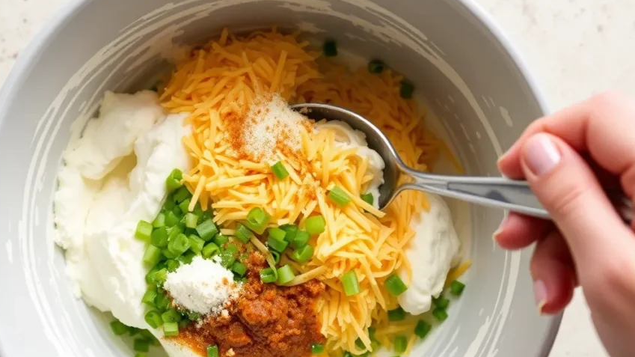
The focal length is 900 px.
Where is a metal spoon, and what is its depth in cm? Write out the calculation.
Position in the image: (445, 183)
Edges: (291, 105), (629, 221)
Size in pixels = √((629 - 291)² + (221 - 105)²) = 357 px
Real size ≈ 14.5 cm
Depth = focal length × real size / size in pixels = 900 × 14.5 / 357 = 36.6 cm
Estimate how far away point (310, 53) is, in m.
0.44
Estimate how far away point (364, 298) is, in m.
0.42
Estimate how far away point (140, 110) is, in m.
0.42
